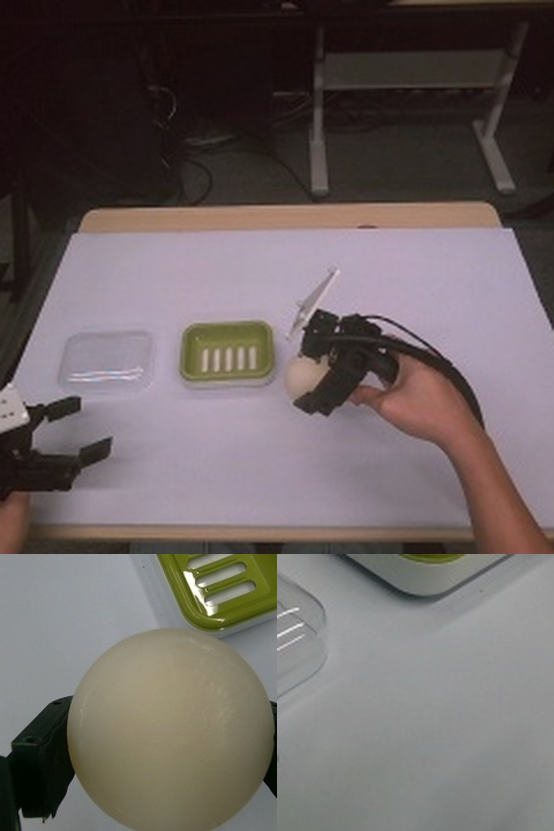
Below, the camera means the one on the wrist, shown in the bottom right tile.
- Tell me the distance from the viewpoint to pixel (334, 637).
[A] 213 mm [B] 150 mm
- A
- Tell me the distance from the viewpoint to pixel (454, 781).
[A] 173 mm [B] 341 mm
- A
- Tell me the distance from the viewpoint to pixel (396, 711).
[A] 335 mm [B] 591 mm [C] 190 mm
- C
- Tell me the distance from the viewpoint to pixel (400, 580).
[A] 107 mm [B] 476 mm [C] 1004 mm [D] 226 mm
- D
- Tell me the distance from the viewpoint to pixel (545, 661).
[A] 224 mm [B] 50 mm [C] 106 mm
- A
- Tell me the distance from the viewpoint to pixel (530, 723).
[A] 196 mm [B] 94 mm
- A
